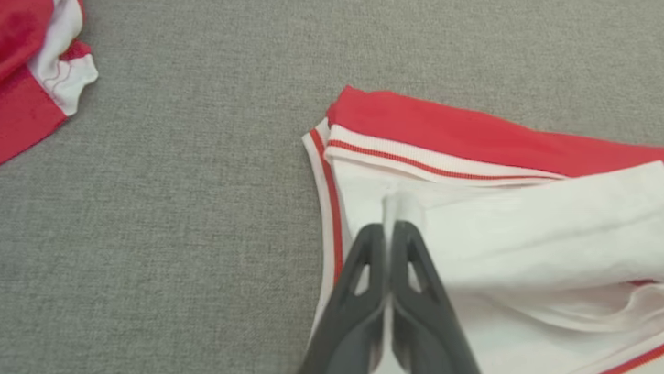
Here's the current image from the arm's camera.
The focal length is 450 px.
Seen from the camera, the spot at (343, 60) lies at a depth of 24.3 centimeters.
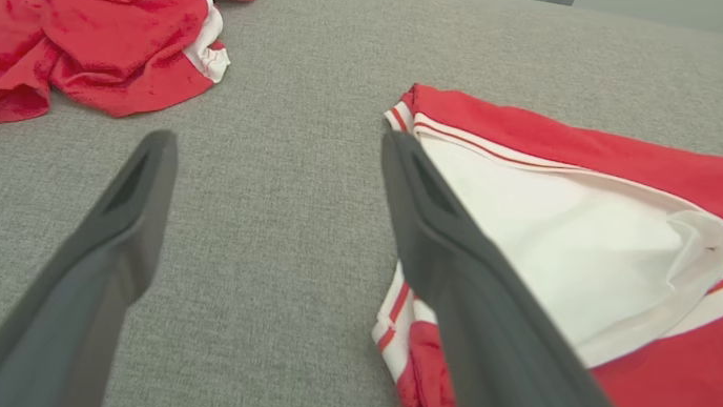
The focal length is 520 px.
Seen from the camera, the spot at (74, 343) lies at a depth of 6.4 centimeters.
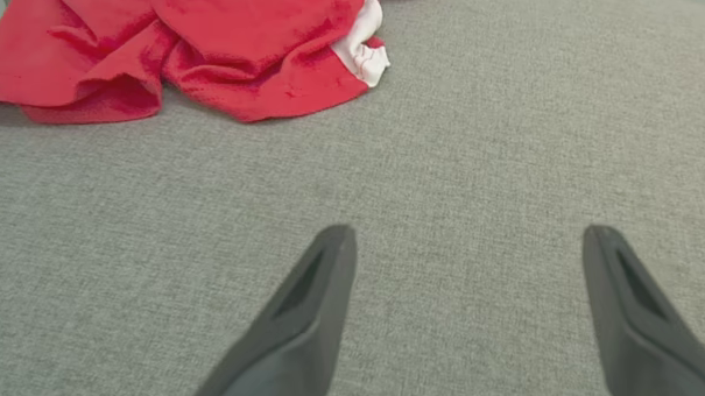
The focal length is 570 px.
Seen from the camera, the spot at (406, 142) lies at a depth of 26.5 centimeters.
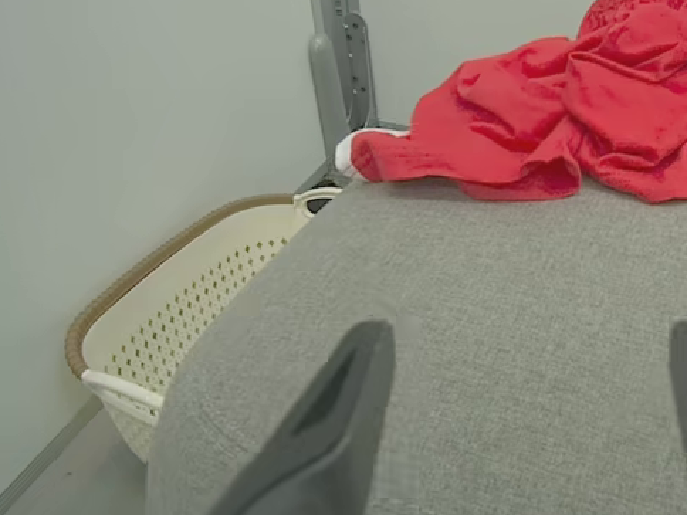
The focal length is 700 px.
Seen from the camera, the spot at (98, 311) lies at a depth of 64.2 centimeters.
